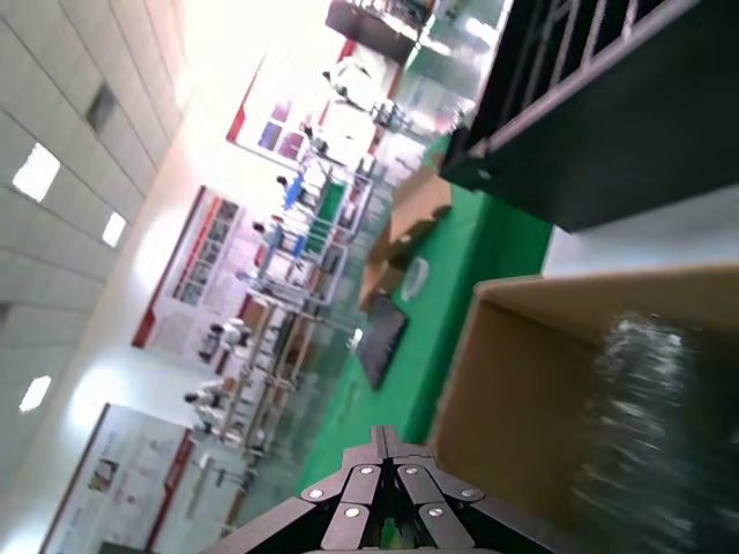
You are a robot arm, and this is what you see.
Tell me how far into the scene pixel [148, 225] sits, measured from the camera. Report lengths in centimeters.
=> Somewhere near 746.9 cm.
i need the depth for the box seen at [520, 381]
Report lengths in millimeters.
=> It's about 279 mm away.
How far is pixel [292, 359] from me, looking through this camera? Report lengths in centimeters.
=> Around 683.3 cm.
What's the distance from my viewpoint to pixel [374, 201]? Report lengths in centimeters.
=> Depth: 671.6 cm.
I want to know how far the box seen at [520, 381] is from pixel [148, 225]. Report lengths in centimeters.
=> Somewhere around 813.8 cm.
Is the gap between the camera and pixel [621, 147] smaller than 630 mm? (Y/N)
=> Y
